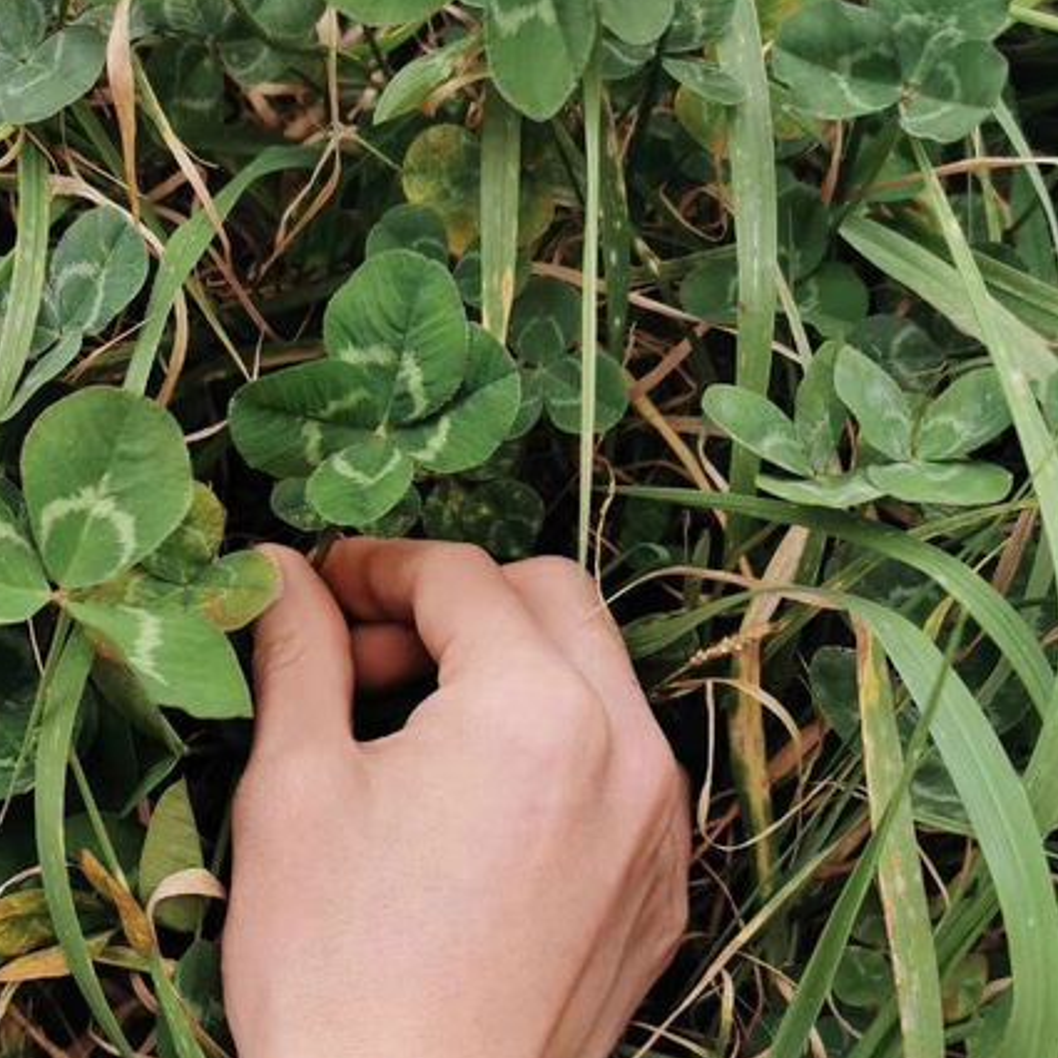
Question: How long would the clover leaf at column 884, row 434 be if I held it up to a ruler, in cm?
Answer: 6.2 cm

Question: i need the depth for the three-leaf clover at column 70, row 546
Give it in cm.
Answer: 48.3 cm

